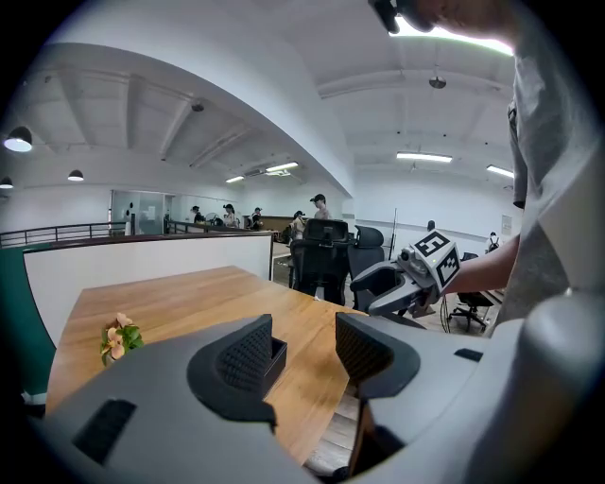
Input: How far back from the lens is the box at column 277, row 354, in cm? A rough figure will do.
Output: 25
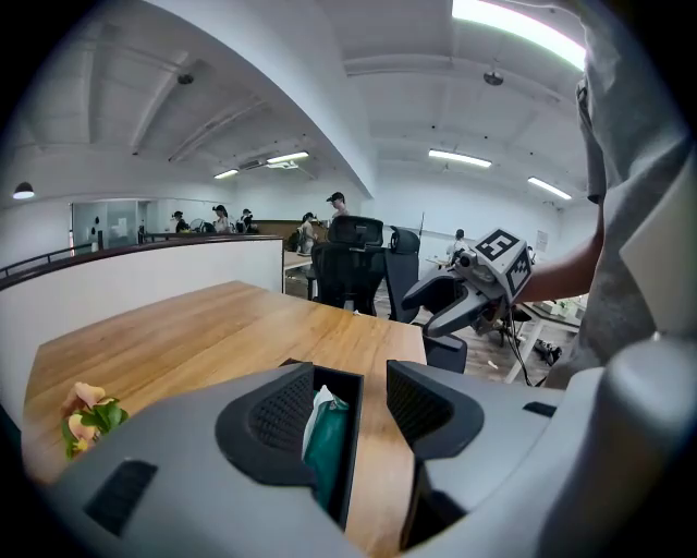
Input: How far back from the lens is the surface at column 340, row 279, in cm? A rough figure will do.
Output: 108
